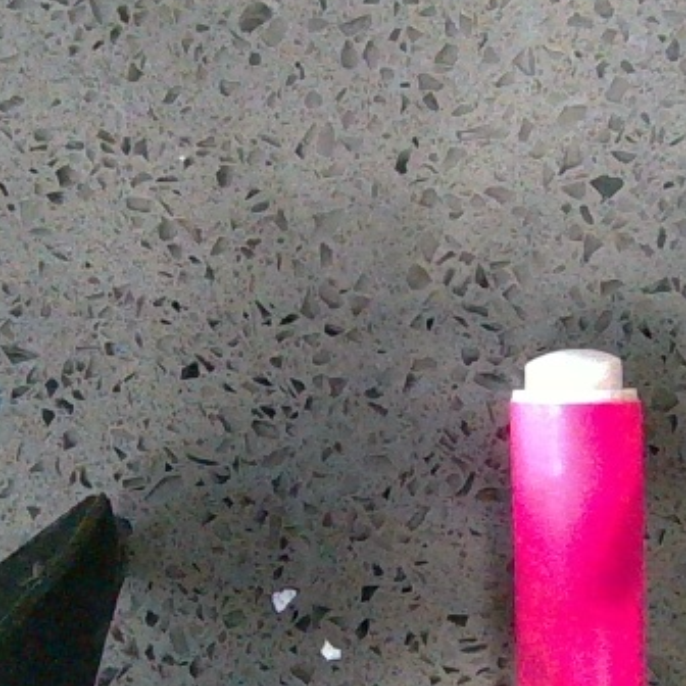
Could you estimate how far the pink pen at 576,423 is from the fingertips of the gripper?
0.022 m
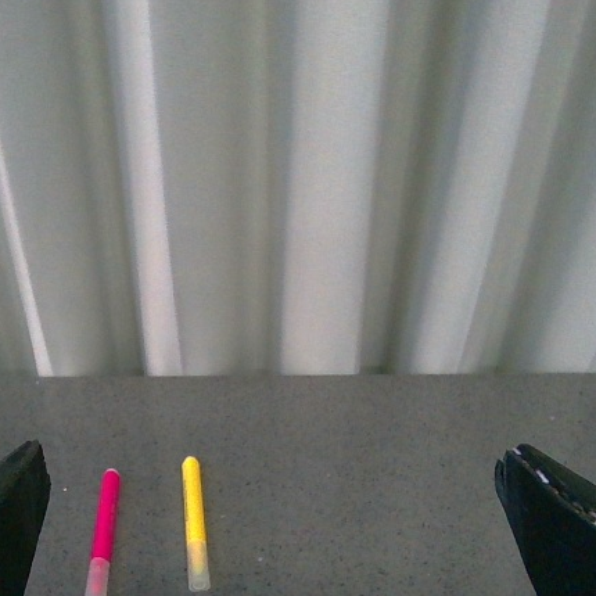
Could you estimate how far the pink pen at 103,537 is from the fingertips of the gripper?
0.373 m
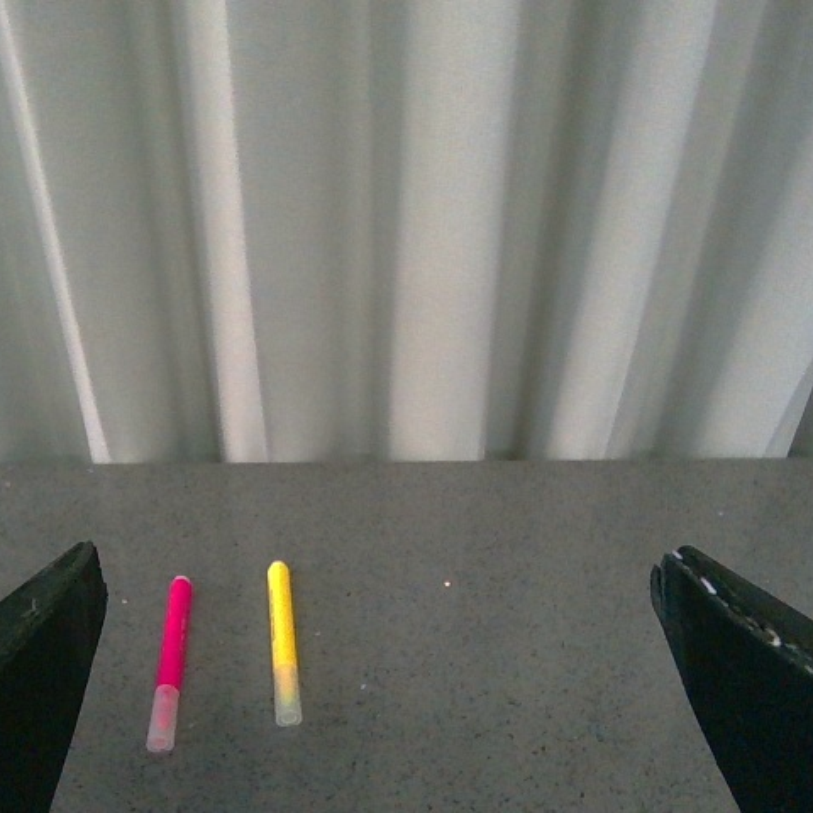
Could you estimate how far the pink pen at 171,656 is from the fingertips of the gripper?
0.372 m
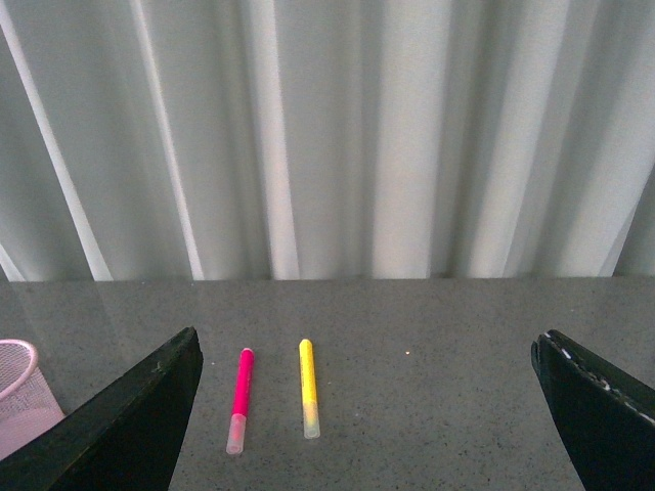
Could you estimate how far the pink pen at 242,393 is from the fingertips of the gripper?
0.377 m
